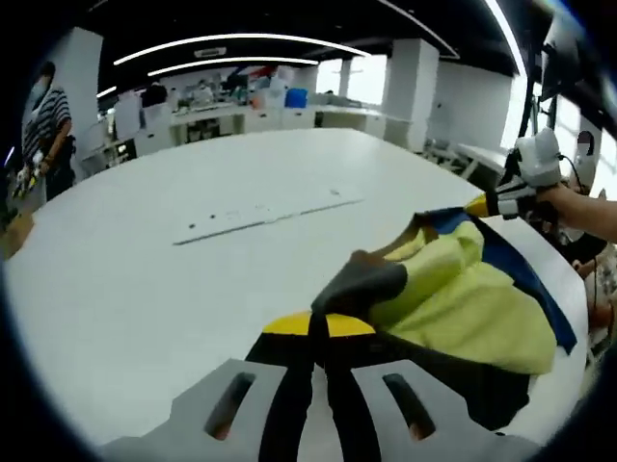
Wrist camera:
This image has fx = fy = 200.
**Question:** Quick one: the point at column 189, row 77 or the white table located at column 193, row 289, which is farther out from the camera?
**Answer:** The point at column 189, row 77.

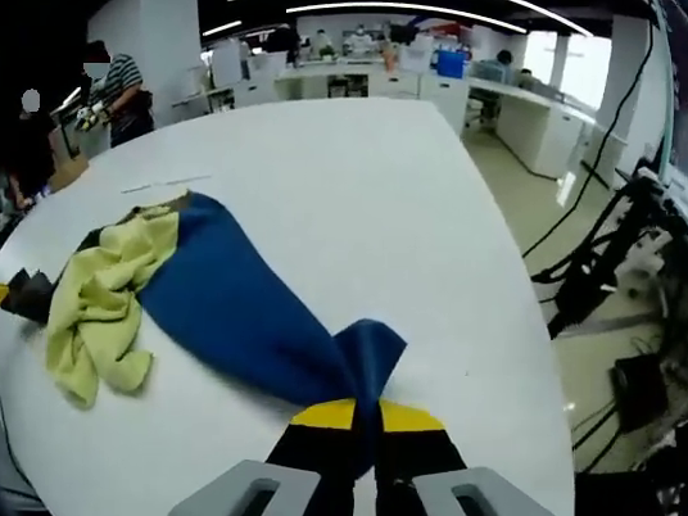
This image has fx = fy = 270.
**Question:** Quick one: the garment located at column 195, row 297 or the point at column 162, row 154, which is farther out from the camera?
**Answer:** The point at column 162, row 154.

